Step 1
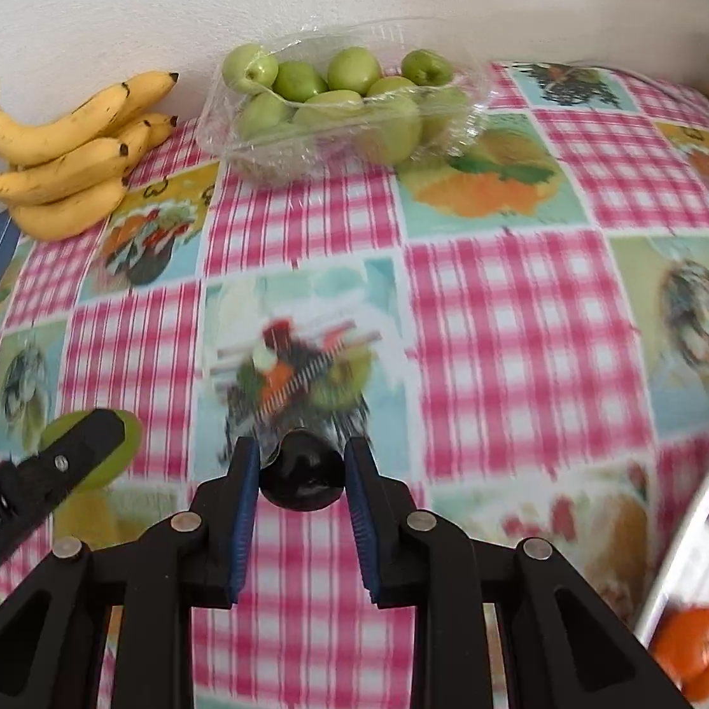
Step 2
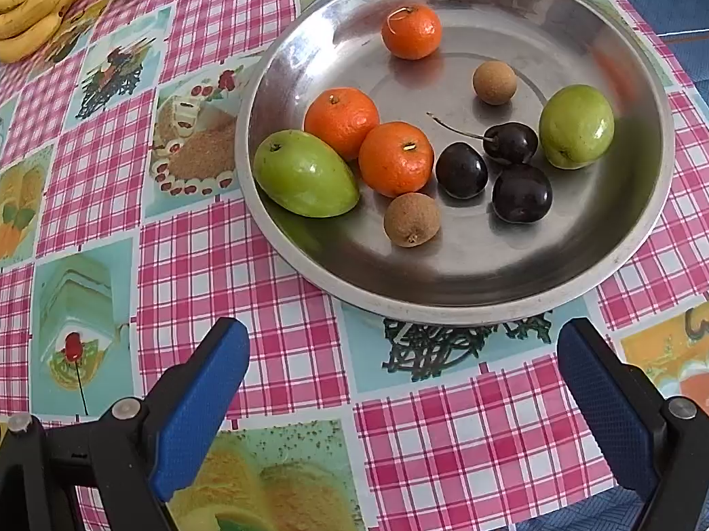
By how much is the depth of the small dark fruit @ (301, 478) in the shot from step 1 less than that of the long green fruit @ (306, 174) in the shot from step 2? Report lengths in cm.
6.7
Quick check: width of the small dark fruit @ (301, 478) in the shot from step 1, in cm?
2.6
